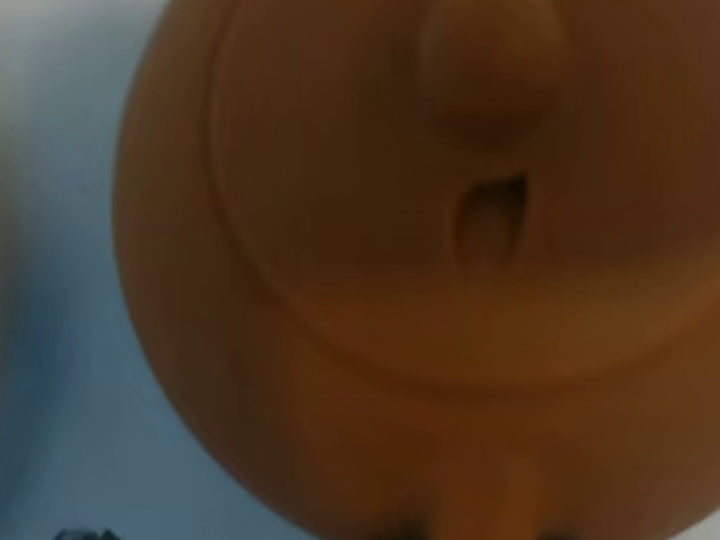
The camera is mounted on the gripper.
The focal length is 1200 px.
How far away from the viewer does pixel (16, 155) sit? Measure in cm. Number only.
19.2
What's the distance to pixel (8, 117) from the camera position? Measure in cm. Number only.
19.3
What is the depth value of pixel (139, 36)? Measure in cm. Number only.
19.2
